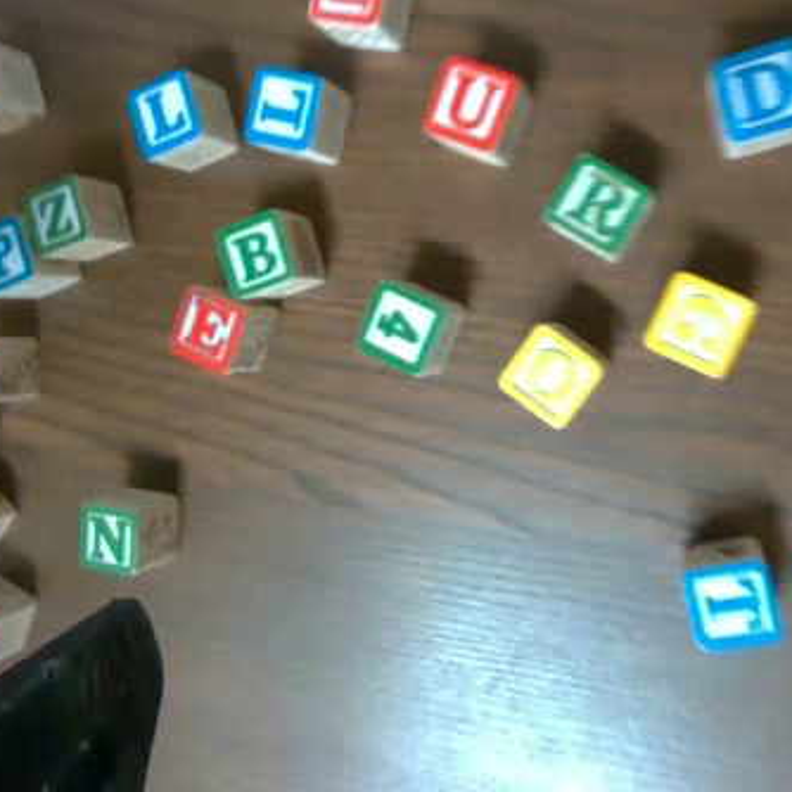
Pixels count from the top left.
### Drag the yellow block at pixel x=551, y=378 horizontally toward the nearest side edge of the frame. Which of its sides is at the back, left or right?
left

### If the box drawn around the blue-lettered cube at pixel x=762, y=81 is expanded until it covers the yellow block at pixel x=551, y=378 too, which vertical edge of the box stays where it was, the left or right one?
right

